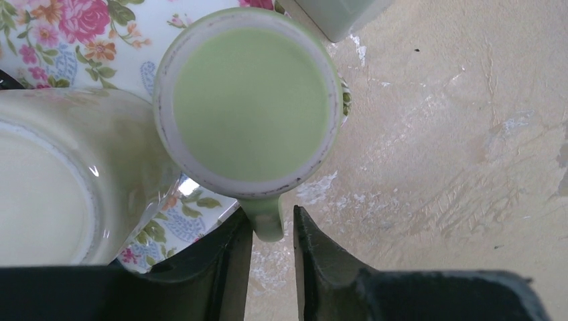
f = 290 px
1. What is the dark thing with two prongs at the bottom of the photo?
It is the gripper, with its two black fingers pointing into the scene.
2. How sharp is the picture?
A bit soft and grainy.
3. How far should the jaws open to grab the object located at (251, 100)? Spell it out.
Fifty-six millimetres.
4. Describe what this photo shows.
A dark two-fingered gripper is at the handle of a round, pale green item above a worn, light-coloured surface. A rounded, pale container is on the left, and a white cloth or sheet with a colourful flower pattern lies underneath. Part of another pale object shows at the top edge.
